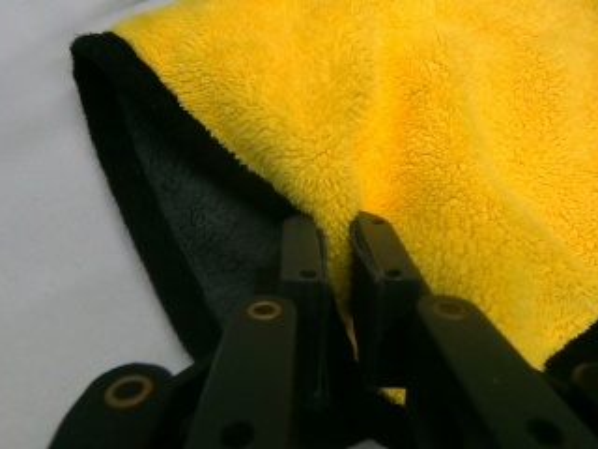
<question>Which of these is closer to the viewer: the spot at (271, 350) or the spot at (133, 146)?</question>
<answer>spot at (271, 350)</answer>
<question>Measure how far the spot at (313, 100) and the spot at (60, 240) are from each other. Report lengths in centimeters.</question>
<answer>7.6</answer>
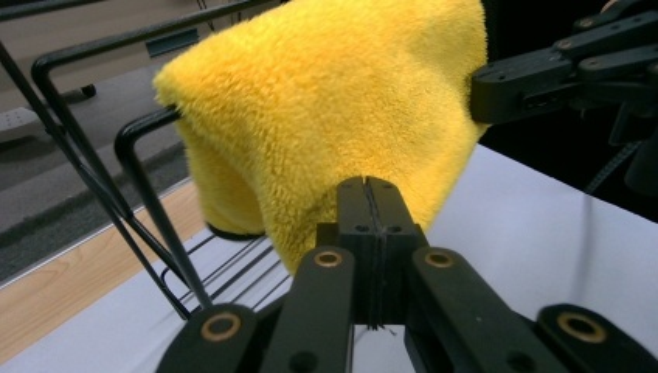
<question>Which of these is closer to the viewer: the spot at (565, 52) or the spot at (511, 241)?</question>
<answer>spot at (565, 52)</answer>
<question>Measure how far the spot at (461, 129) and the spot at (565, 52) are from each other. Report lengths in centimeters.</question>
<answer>5.8</answer>
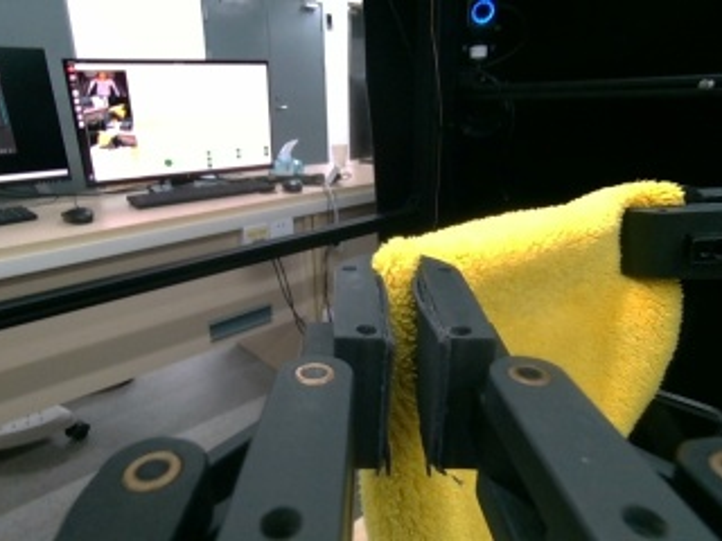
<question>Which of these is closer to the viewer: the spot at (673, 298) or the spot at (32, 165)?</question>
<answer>spot at (673, 298)</answer>
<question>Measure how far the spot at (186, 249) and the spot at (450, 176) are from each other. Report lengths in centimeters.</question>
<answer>75.7</answer>
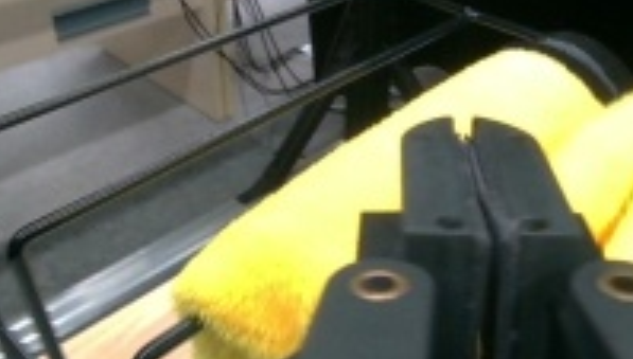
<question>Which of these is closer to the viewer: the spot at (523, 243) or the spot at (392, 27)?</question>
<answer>spot at (523, 243)</answer>
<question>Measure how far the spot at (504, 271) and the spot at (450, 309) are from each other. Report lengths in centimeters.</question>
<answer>0.8</answer>
